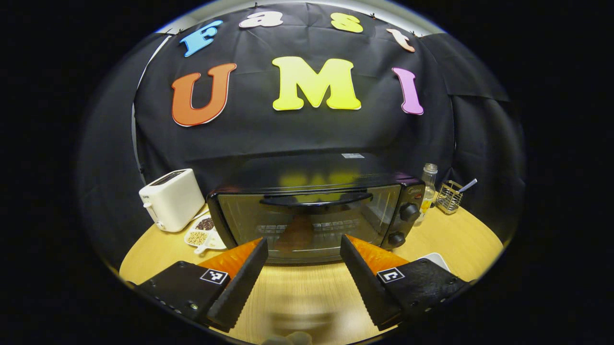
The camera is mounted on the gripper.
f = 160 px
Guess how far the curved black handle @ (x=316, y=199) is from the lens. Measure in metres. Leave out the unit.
0.162

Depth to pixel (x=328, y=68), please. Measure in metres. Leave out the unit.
0.453

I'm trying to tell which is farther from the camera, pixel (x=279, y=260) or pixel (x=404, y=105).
pixel (x=404, y=105)

